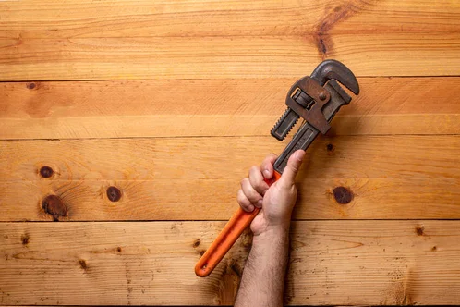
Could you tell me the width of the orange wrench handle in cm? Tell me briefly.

Approximately 2.4 centimetres.

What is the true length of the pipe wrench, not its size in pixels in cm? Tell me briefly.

Looks like 34.8 centimetres.

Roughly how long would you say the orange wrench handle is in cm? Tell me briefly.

18.4 centimetres end to end.

